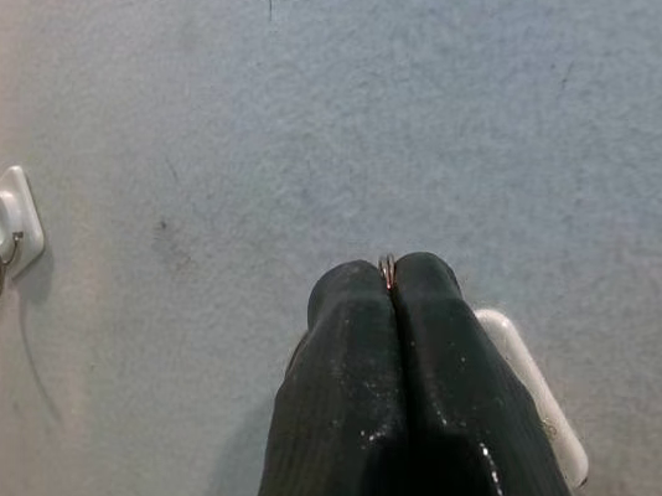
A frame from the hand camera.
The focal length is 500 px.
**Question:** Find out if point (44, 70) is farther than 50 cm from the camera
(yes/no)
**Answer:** No.

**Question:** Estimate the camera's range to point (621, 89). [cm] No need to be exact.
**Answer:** 9 cm.

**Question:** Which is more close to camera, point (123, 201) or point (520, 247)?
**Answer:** That would be point (520, 247).

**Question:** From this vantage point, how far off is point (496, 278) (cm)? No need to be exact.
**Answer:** Around 11 cm.

